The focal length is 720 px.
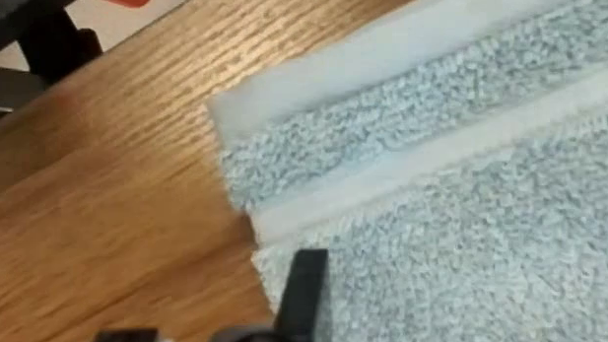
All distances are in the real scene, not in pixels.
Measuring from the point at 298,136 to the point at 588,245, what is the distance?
0.075 metres

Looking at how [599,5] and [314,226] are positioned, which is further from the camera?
[314,226]

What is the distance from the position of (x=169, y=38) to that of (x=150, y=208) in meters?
0.045

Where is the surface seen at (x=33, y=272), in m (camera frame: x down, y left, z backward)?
(0.028, 0.073, -0.211)

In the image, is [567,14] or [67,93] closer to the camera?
[567,14]

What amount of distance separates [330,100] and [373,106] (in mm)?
11

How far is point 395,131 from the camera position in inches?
6.88

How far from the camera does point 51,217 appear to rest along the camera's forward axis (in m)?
0.209

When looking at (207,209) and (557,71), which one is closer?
(557,71)

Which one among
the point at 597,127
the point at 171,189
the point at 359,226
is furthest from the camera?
the point at 171,189

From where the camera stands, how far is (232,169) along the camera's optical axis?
19.0cm

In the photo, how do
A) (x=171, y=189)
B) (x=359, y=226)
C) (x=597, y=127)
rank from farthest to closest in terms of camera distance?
1. (x=171, y=189)
2. (x=359, y=226)
3. (x=597, y=127)

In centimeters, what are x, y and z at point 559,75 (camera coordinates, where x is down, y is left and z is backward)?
(-2.2, -5.9, -16.1)

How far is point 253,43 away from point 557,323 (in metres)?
0.103

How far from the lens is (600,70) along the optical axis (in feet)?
0.517

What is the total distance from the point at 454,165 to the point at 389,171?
0.053 feet

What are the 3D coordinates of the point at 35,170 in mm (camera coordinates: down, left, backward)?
(0, 72, -210)

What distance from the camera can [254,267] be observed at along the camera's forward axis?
0.635ft

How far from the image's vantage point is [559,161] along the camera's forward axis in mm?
160

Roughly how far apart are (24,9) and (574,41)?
0.144 m

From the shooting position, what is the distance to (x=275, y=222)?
0.186 meters

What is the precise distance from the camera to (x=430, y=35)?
0.172 m

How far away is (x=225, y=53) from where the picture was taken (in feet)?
0.635
